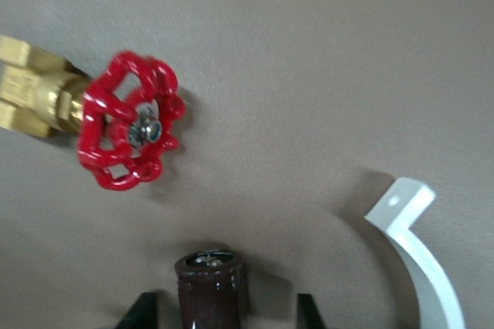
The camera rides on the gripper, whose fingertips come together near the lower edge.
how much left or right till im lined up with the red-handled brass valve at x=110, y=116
Left 33 millimetres.
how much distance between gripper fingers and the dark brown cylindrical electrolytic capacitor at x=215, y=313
38 millimetres.
